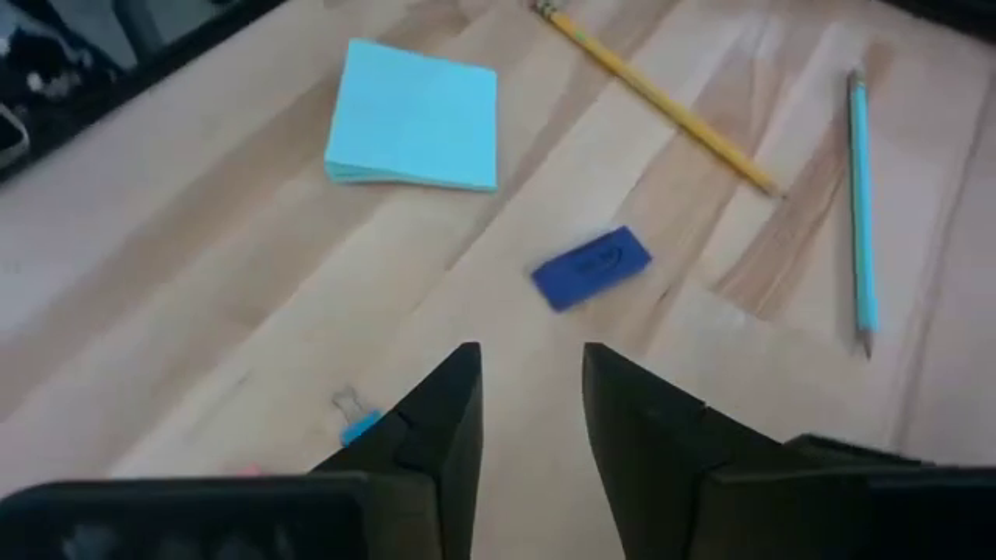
> By how much should the gripper move forward to bring its tips level with the yellow pencil at (662, 100)? A rough figure will do.
0.21 metres or so.
> What's the straight-line gap from fingertip to the purple eraser at (592, 269)? A rough figure will do.
It measures 0.12 metres.
> Where does the yellow pencil at (662, 100) lie vertically with respect to the gripper's line of approach, according to the wrist camera? A rough figure will do.
Estimate: 0.05 metres up.
> How far must the fingertips go to be at the pale green pen at (856, 204)? A rough figure will do.
0.23 metres from the fingertips.
> left or right for the yellow pencil at (662, 100)
Looks like right.
